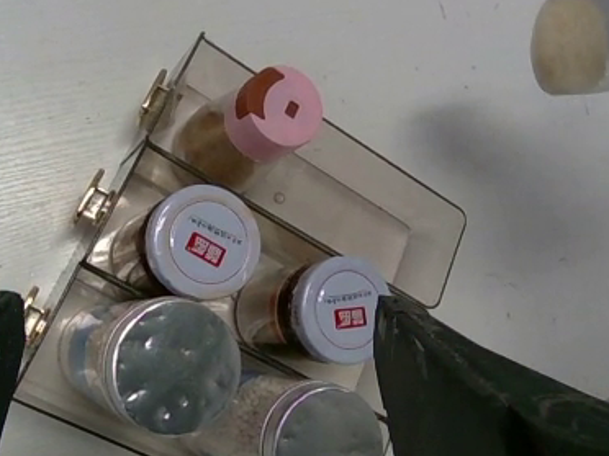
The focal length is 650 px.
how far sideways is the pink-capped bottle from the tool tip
right: 3 centimetres

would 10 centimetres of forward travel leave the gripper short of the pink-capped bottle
yes

